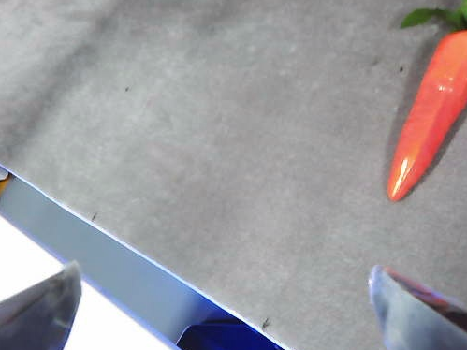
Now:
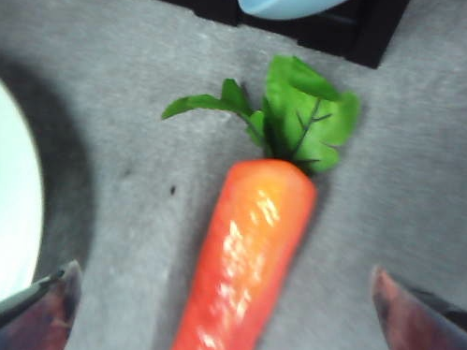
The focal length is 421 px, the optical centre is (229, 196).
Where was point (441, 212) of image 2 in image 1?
out of view
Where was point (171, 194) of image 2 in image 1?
[400, 71]
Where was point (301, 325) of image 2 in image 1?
out of view
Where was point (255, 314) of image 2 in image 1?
[453, 102]
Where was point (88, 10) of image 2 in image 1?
out of view
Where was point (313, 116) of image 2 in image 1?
out of view
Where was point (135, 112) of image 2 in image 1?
[380, 35]
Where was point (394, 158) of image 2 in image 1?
out of view
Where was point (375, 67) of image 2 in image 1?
out of view
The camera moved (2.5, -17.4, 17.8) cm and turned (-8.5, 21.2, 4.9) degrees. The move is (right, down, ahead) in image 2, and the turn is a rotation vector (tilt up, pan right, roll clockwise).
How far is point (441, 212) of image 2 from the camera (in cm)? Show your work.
Same point in image 1: out of view, so can't triangulate
Depth: about 19.3 cm
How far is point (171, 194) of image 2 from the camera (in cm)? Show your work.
Same point in image 1: (400, 71)
Lens distortion: small
Without the rotation = (400, 71) rotated by (8.5, -21.2, -4.9) degrees = (227, 3)
Disparity in y = 3 - 194 = -191 px
Pixels from centre = 3 - 196 = -193 px
Depth = (focal length * move down - pixels from centre * move ahead) / disparity = (421 * (-17.4) - (-193) * 17.8) / (-191) = (-7325.4 - (-3435.4)) / (-191) = -3890 / (-191) = 20.4 cm
